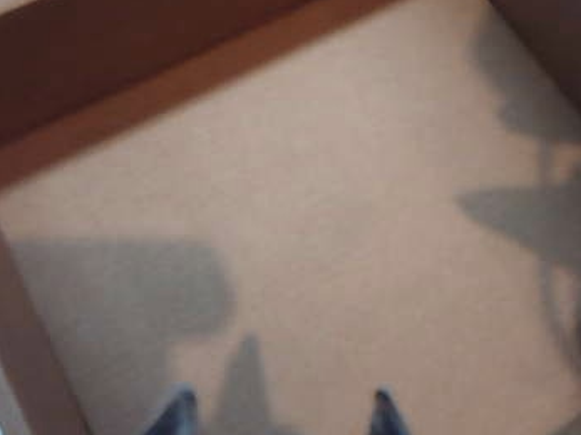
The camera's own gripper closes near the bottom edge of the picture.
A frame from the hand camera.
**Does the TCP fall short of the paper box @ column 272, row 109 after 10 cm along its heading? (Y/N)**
Y

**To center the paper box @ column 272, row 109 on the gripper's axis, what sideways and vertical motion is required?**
left by 2.4 cm / down by 5.1 cm

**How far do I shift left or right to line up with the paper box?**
left by 2.4 cm

